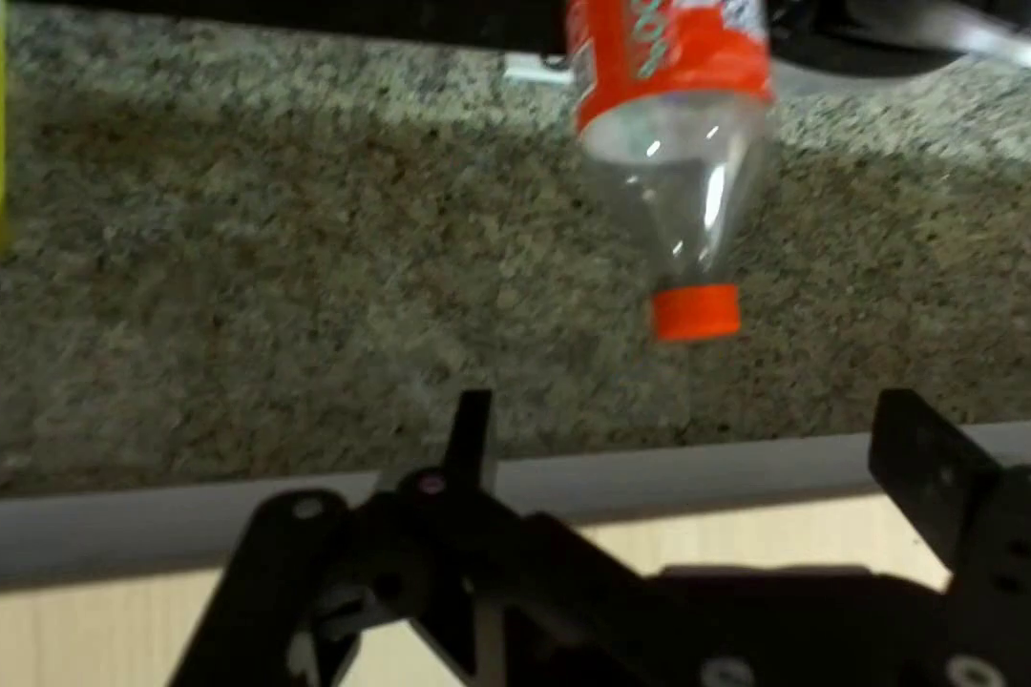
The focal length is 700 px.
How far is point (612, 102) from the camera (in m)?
0.234
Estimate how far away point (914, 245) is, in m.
0.686
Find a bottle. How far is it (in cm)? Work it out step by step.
Location: (681, 144)
Opposite edges: (589, 170), (762, 170)
Size in the image = 762 − 589 = 173 px
Actual size ≈ 6.1 cm
Depth = focal length × actual size / size in the image = 700 × 6.1 / 173 = 24.7 cm
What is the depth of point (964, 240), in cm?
70.7
